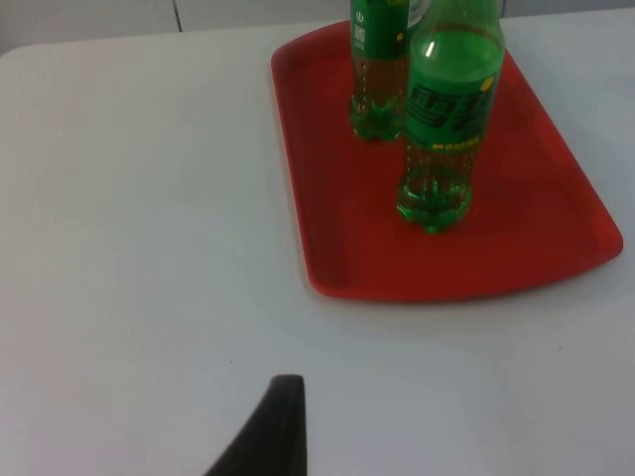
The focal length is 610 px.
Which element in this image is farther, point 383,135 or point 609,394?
point 383,135

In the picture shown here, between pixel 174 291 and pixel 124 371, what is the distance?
0.244 ft

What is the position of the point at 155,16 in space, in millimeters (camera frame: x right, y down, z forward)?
(-191, -268, 706)

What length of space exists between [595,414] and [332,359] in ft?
0.593

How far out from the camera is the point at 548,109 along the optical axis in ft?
2.044

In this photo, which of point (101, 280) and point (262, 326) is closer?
point (262, 326)

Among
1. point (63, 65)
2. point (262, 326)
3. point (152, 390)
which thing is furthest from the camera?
point (63, 65)

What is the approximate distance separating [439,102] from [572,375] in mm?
212

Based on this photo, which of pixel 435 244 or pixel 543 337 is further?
pixel 435 244

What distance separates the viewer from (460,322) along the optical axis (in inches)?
18.10

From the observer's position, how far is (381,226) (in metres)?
0.520

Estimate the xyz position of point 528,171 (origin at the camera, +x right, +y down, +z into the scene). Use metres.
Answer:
(0.189, -0.072, 0.560)

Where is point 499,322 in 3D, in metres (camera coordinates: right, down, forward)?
(0.134, 0.055, 0.459)

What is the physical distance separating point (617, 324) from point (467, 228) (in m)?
0.135

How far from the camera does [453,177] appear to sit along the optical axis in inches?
18.72

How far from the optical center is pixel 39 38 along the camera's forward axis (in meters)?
0.709

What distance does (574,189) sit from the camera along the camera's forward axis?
0.540 metres

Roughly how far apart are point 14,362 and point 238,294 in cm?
16.7

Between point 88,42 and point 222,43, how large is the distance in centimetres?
15.7

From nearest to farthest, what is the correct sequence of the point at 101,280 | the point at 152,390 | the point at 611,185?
the point at 152,390 → the point at 101,280 → the point at 611,185

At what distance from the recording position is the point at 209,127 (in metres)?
0.613

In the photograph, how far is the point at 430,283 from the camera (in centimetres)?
48.0

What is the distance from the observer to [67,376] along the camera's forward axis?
1.432ft
